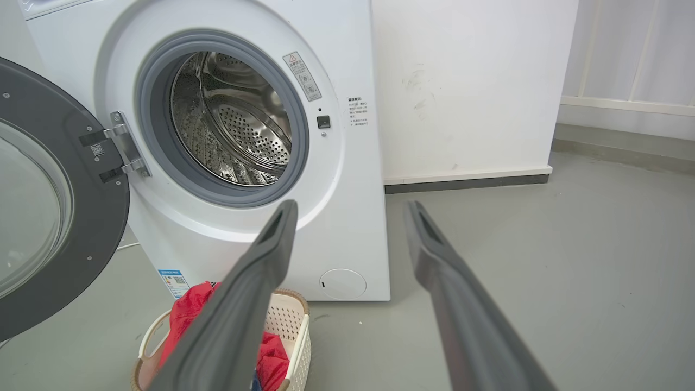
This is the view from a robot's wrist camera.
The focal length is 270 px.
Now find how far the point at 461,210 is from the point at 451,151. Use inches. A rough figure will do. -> 9
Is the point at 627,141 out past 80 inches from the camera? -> No.
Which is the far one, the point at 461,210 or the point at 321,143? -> point at 461,210
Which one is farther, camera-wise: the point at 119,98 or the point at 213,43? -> point at 119,98
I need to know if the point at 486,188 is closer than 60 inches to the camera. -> Yes.
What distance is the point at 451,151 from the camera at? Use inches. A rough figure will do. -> 42
